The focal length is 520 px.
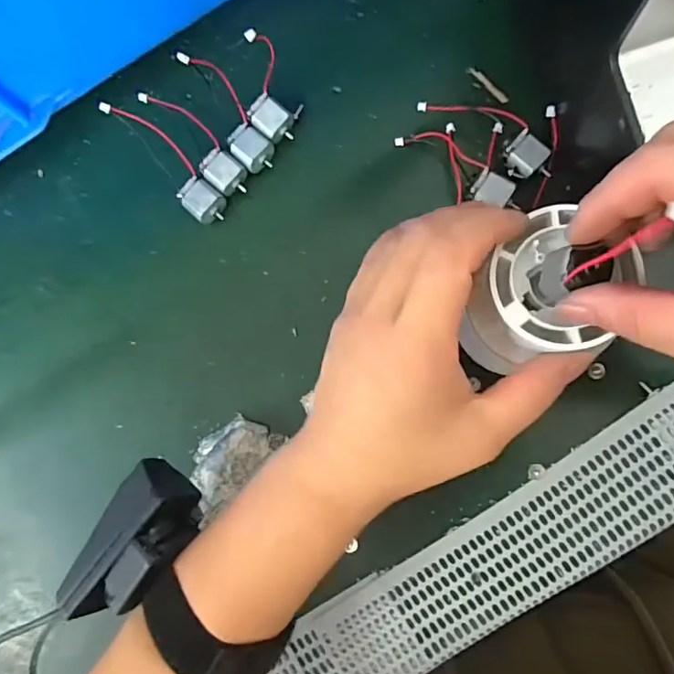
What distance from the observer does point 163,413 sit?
0.991ft

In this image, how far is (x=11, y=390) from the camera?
315 mm

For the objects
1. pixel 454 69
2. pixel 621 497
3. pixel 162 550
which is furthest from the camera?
pixel 454 69

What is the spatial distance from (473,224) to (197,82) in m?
0.23

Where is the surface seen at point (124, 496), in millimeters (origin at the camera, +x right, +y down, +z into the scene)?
(-99, 74, 243)

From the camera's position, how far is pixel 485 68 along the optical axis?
290mm

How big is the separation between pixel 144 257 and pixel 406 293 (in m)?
0.20

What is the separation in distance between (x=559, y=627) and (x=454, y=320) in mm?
230

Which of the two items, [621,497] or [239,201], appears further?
[239,201]

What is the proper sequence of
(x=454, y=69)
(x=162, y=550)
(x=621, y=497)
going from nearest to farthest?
(x=162, y=550) → (x=621, y=497) → (x=454, y=69)

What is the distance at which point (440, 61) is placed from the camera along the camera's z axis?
0.29 meters

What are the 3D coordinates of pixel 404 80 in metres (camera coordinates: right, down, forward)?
(0.038, -0.145, 0.296)

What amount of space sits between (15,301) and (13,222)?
0.05 m

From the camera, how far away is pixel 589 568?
0.830ft

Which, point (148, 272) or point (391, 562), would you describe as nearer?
point (391, 562)

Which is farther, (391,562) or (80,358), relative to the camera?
(80,358)

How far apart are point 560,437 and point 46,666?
0.32 m

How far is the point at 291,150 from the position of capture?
0.30m

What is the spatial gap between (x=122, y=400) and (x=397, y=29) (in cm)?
26.7

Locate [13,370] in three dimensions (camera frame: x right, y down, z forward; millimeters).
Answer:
(-194, 20, 314)

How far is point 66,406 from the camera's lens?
310 mm

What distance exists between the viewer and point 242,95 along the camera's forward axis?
308mm

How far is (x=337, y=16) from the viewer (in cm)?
30.5
